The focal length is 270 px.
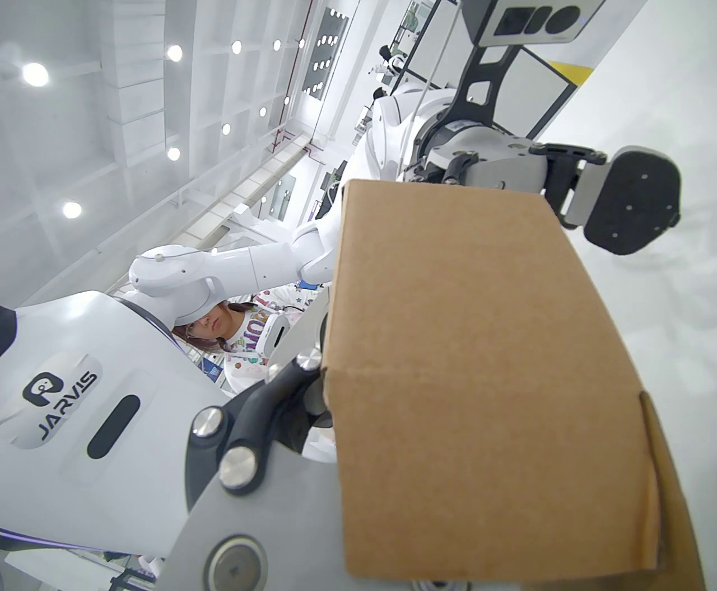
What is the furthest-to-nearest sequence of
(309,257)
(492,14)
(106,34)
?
1. (106,34)
2. (309,257)
3. (492,14)

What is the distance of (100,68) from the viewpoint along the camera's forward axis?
3.085 meters

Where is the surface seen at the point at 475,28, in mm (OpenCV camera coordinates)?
(70, -141, 136)

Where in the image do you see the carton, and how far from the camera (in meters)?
(476, 364), 0.062 meters

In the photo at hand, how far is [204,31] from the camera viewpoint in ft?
12.670

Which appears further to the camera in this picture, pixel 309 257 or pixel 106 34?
pixel 106 34

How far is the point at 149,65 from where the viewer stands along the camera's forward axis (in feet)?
11.781

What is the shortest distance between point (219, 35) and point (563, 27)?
6.088m

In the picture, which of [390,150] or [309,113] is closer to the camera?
[390,150]

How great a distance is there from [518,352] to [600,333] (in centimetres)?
2.6

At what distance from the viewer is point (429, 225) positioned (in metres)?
0.094

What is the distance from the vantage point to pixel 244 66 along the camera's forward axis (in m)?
5.051

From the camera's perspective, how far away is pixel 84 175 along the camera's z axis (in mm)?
3558

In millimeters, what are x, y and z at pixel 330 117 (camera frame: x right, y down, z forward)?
(-493, -4174, 6615)

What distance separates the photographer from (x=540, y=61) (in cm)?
92.2

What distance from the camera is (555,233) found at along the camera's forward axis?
3.63 inches

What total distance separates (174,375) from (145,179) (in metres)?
5.545

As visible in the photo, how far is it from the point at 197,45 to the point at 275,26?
6.936ft
